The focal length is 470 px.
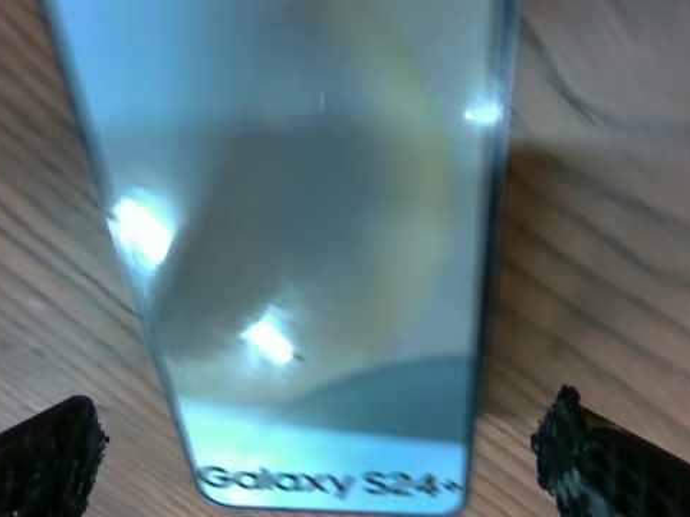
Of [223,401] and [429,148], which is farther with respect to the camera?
[223,401]

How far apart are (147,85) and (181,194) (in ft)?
0.066

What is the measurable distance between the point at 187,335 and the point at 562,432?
0.081 meters

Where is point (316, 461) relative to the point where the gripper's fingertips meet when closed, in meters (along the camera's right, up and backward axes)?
(-0.003, -0.018, -0.024)

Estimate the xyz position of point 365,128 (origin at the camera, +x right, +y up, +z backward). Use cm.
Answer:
(0.3, 2.2, -7.9)

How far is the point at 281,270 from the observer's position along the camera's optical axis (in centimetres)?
9.4

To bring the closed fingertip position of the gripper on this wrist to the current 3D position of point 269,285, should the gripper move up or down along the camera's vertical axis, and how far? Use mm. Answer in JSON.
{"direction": "up", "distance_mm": 28}

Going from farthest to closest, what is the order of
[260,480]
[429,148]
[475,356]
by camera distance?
[260,480]
[475,356]
[429,148]

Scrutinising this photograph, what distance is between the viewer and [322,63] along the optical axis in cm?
7.5

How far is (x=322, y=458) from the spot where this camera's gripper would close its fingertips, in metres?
0.029

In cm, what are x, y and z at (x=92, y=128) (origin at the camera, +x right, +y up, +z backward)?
(-4.6, 2.4, -8.4)

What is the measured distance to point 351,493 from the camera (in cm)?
12.4

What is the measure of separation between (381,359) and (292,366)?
0.020 metres

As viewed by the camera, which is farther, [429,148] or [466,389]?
[466,389]

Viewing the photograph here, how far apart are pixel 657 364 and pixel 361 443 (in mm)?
72

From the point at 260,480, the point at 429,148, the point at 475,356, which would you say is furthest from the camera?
the point at 260,480

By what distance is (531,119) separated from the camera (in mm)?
86

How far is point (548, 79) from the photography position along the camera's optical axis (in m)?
0.083

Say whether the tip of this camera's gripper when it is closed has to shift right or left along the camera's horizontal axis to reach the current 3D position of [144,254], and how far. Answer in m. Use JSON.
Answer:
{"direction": "left", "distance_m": 0.037}

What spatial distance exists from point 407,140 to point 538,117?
0.085 ft

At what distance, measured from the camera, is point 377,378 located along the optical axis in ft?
0.344

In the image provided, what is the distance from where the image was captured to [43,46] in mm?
85

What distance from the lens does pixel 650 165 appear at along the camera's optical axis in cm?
8.9

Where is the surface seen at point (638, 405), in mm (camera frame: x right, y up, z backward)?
(72, -36, -115)

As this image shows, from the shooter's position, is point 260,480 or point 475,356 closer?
point 475,356

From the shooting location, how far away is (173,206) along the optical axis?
3.51 inches

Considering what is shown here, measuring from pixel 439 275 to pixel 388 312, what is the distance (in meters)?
0.013
